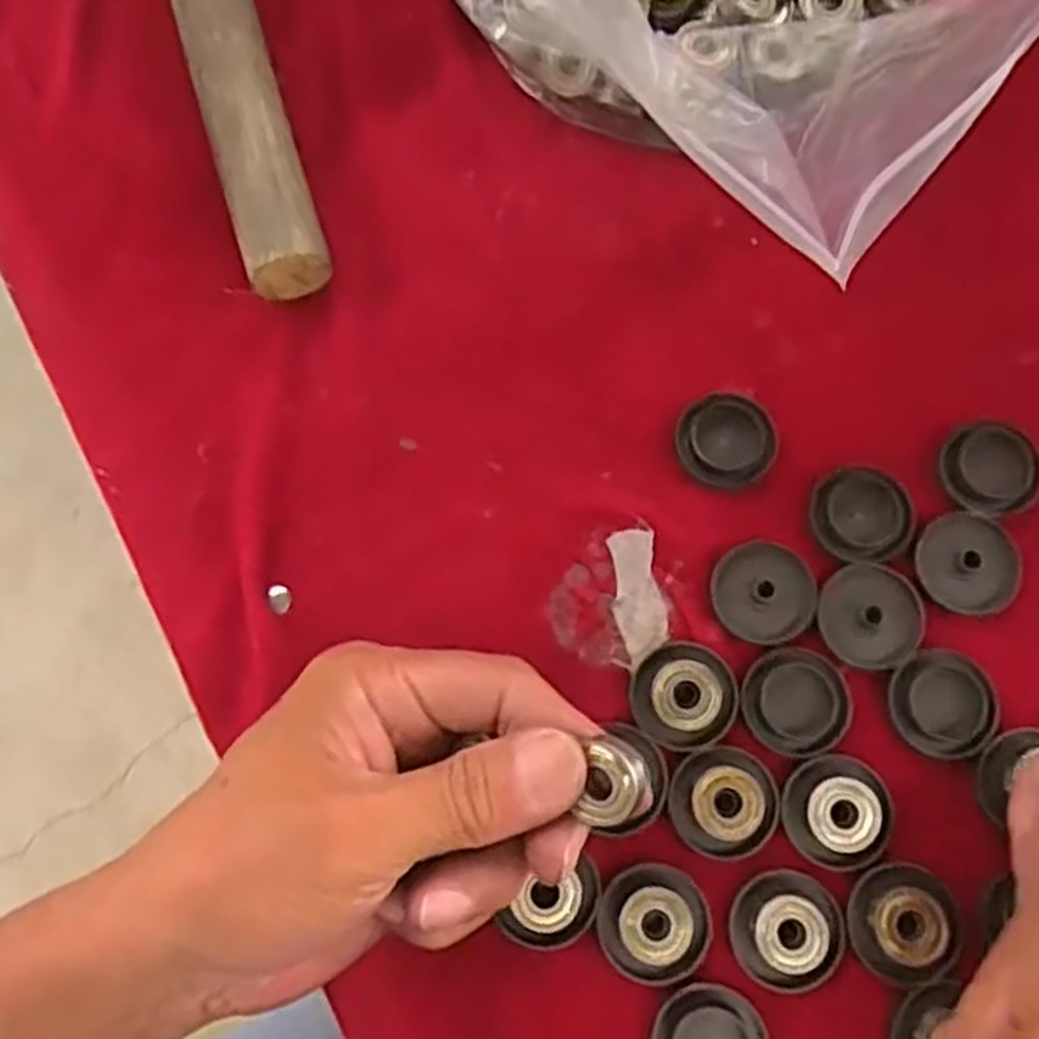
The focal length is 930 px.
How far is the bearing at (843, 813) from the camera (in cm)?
28.2
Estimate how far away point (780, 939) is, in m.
0.27
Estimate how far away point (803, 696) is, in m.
0.29
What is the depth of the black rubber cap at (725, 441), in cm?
31.4
